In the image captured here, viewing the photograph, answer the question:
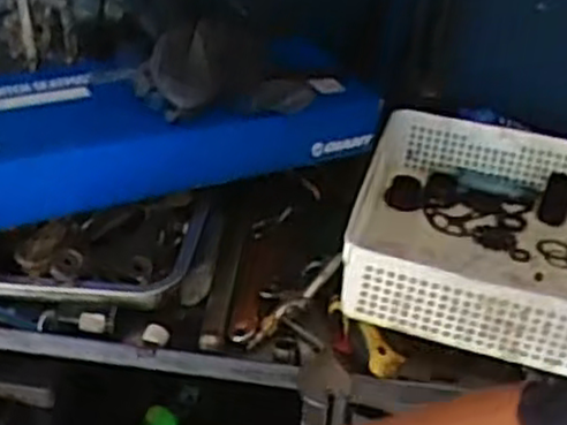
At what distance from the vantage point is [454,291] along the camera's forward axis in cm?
73.4

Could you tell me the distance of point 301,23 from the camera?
107.1cm

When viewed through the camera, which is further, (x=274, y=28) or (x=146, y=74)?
(x=274, y=28)

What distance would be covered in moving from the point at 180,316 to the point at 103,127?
0.206 meters

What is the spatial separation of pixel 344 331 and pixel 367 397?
0.066 metres

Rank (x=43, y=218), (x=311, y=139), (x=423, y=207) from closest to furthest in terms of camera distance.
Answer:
1. (x=43, y=218)
2. (x=311, y=139)
3. (x=423, y=207)

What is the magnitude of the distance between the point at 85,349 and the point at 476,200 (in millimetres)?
487

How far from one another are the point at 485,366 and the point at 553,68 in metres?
0.487

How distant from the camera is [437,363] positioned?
79.8 cm

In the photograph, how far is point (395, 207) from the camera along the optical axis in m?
0.989

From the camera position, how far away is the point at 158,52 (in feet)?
2.552

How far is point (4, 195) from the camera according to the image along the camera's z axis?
717 millimetres

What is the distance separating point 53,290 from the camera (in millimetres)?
736

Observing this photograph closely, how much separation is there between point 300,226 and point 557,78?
0.445m

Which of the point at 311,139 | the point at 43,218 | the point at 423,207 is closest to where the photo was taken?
the point at 43,218

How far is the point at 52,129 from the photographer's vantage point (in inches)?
30.28

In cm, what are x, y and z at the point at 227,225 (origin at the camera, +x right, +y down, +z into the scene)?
(-6.0, 1.4, 90.0)

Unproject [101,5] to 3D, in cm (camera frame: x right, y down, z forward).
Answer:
(-21.6, -24.7, 99.2)

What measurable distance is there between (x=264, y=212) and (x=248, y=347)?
0.604 ft

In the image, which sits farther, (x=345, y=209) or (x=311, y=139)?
(x=345, y=209)

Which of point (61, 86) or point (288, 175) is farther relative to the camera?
point (288, 175)

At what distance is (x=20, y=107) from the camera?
0.791m

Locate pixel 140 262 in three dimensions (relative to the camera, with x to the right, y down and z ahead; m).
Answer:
(-0.132, 0.046, 0.770)
